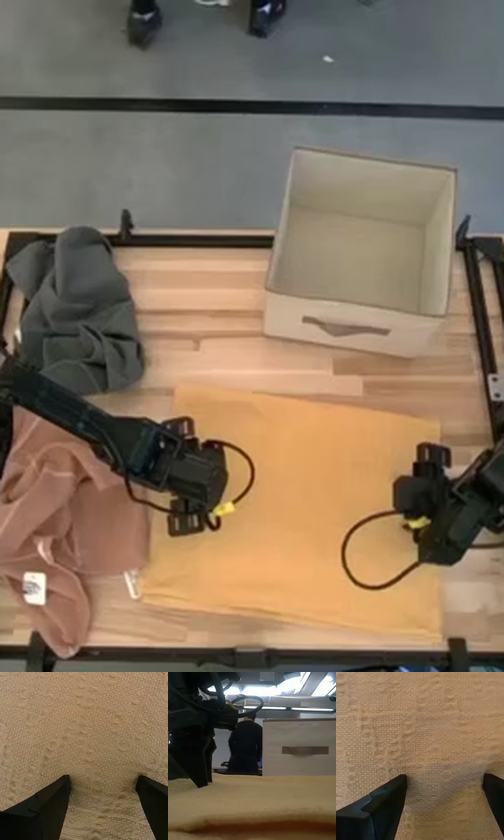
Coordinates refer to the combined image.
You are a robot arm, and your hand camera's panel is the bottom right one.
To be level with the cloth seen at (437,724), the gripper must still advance 0.6 centimetres.
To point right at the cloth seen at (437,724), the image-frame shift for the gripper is up.
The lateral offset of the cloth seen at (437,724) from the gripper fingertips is 0.6 centimetres to the left.
